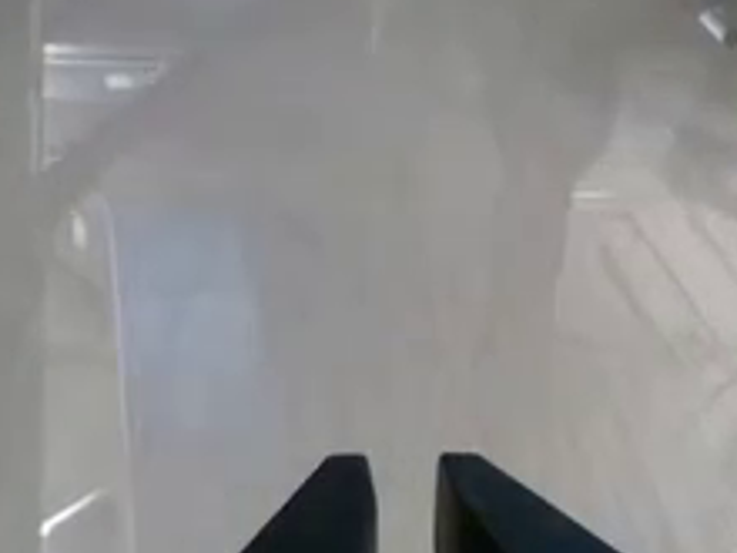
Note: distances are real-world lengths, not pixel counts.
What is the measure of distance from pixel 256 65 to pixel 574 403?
0.685ft

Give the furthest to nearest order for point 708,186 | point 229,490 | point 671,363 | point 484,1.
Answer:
point 484,1, point 708,186, point 671,363, point 229,490

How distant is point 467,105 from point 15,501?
266 mm

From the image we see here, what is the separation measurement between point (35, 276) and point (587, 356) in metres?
0.16

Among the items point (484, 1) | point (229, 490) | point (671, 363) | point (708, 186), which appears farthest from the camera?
point (484, 1)

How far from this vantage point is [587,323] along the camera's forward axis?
344mm

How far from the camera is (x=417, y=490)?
10.76 inches

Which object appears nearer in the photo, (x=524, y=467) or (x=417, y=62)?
(x=524, y=467)

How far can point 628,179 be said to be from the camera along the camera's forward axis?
42.4 centimetres

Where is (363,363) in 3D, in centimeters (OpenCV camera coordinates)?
(-0.2, 2.5, 30.9)

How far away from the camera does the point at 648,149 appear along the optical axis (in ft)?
1.47

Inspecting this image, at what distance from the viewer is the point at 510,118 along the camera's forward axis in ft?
1.47

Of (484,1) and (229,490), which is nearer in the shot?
(229,490)

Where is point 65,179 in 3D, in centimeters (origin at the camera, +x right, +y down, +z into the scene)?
(-9.9, -3.2, 35.8)

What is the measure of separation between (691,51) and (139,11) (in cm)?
26.2

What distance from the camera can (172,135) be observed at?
1.285 ft

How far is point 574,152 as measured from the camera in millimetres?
435

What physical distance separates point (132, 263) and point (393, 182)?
0.11m

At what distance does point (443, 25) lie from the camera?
51.1 centimetres

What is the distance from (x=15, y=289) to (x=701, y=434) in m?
0.20

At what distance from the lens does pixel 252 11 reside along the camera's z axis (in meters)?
0.49

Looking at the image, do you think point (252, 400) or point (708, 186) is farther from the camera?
point (708, 186)

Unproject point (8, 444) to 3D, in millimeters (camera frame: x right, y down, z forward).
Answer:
(-87, 40, 261)
